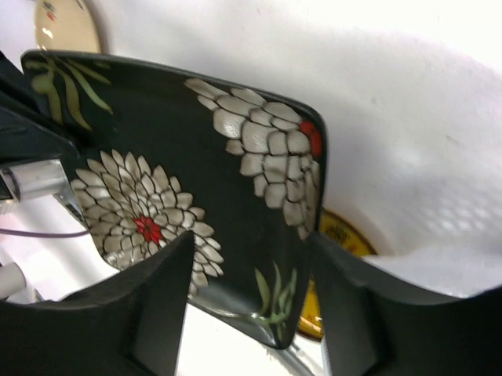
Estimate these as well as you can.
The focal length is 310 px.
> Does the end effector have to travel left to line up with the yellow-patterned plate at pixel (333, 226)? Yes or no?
No.
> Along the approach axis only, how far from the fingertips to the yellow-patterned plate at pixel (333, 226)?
3.1 in.
